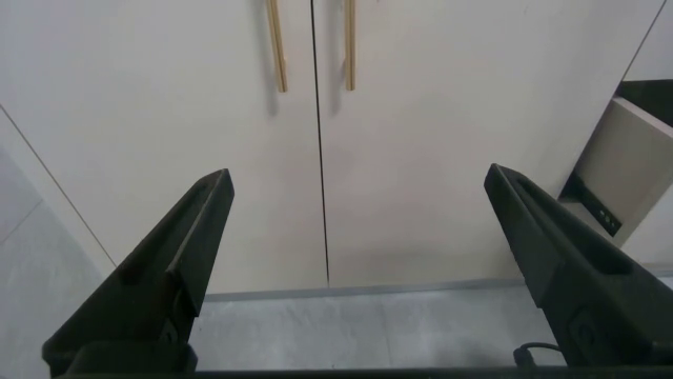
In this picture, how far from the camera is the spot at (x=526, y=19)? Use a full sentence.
Seen from the camera, the spot at (x=526, y=19) lies at a depth of 35 cm.

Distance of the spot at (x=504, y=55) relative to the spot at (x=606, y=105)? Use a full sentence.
The direct distance between the spot at (x=606, y=105) and the spot at (x=504, y=55) works out to 17 cm.

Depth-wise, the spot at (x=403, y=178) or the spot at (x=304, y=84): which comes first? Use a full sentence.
In this photo, of the spot at (x=403, y=178) and the spot at (x=304, y=84), the one closer to the camera is the spot at (x=304, y=84).

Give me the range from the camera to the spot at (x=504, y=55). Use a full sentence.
The photo places the spot at (x=504, y=55) at a depth of 37 cm.

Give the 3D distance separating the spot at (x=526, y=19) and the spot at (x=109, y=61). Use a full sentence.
A straight line from the spot at (x=526, y=19) to the spot at (x=109, y=61) would be 44 cm long.

